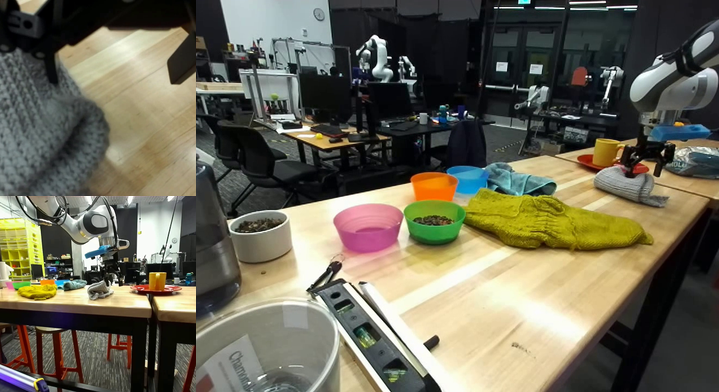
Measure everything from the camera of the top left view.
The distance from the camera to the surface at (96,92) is 21.3 cm.
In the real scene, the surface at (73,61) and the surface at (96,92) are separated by 4.3 cm, point to point.
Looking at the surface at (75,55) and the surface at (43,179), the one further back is the surface at (75,55).
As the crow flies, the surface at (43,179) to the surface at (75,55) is 13.4 cm.
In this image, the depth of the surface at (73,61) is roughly 21.6 cm.
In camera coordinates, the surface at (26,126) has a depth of 13.6 cm.
